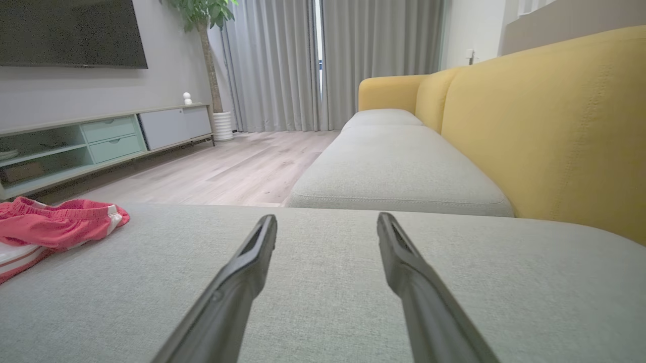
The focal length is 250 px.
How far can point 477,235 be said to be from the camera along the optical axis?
13.97 inches

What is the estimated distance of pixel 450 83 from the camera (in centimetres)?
135.5

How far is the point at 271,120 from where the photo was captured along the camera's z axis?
3.789 meters

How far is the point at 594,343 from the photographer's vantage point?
194 mm

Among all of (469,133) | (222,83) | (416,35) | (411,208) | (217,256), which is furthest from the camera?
(222,83)

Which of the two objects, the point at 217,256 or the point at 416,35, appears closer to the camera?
the point at 217,256

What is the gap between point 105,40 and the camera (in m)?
1.948

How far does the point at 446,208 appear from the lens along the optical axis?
56.3 cm

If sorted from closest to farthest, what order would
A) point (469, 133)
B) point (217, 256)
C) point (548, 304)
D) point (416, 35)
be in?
1. point (548, 304)
2. point (217, 256)
3. point (469, 133)
4. point (416, 35)

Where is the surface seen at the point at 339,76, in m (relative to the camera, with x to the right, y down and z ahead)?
(0.215, -1.690, 3.349)

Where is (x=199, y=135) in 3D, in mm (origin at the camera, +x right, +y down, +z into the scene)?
(-1368, -736, 2735)

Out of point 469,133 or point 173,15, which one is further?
point 173,15

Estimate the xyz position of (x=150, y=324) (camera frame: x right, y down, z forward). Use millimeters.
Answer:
(-167, 118, 234)

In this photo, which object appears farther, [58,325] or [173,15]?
[173,15]

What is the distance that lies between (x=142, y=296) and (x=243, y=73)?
399.5cm

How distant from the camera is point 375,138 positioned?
106.7 cm

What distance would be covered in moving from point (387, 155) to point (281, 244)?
58.6cm

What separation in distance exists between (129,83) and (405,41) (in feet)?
9.997

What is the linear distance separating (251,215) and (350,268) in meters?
0.236

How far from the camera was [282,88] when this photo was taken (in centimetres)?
356.7

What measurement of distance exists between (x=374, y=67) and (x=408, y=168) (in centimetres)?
304.1

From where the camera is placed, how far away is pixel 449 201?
0.565 meters

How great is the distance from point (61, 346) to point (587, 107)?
31.39 inches
